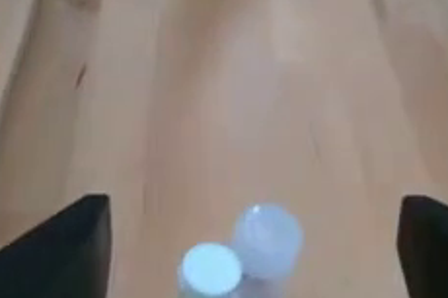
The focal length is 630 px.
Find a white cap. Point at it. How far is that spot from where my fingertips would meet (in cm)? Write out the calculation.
Where the fingertips would meet: pixel (259, 234), depth ≈ 10.9 cm
White cap: pixel (211, 263), depth ≈ 27.6 cm
Forward = object depth - fingertip depth = 27.6 - 10.9 = 16.7 cm
Right of the fingertips ≈ -0.5 cm
Down from the fingertips ≈ 4.1 cm
Distance = √(forward² + right² + down²) = √(16.7² + (-0.5)² + 4.1²) = 17.2 cm
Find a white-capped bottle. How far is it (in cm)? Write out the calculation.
Pixel: (267, 238)
Edge pixels: (239, 262), (294, 263)
Span in the image = √((294 - 239)² + (263 - 262)²) = 55 px
Real span ≈ 2.5 cm
Distance from the camera = focal length · real span / span in the image = 630 · 2.5 / 55 = 28.6 cm
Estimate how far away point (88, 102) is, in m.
0.430
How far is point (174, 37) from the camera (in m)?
0.497
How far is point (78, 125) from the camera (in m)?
0.413
